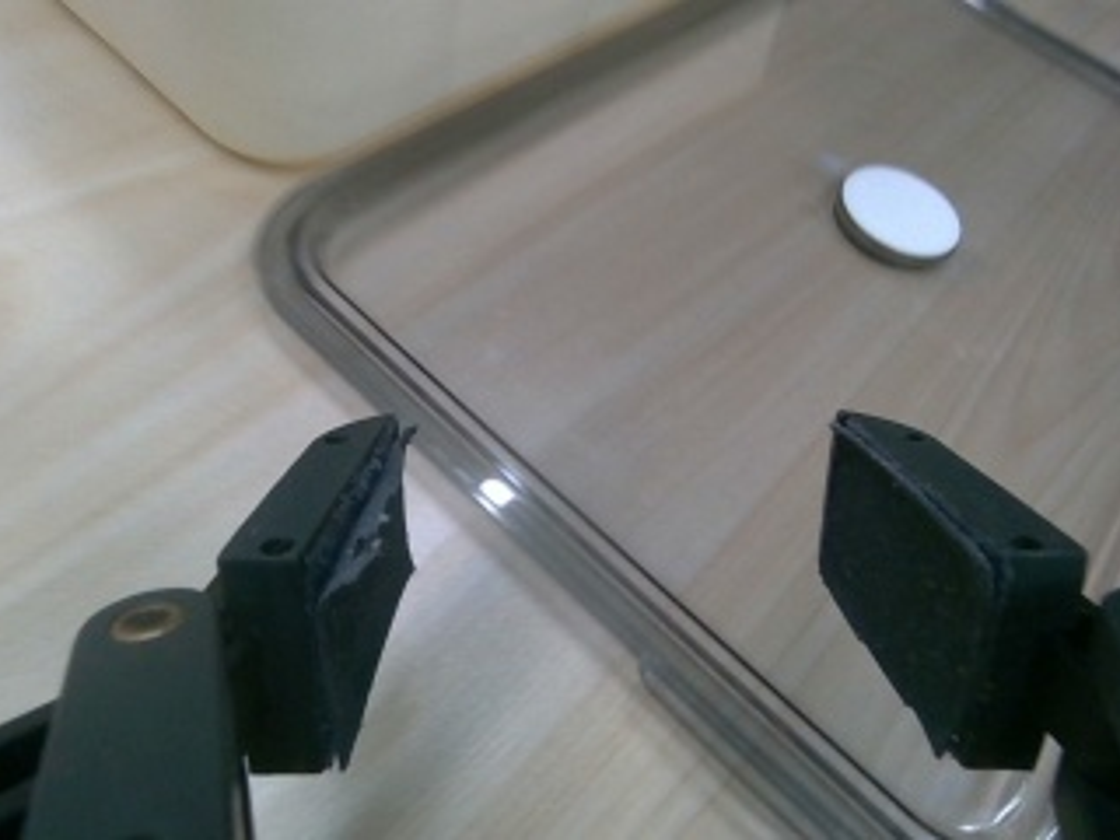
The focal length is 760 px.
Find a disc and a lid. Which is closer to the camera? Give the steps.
Disc: at (897, 215), depth ≈ 21.6 cm
Lid: at (642, 351), depth ≈ 17.9 cm
Comparison: 17.9 < 21.6
Closer: lid
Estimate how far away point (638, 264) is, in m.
0.193
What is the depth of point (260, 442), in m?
0.150
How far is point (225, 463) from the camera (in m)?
0.146
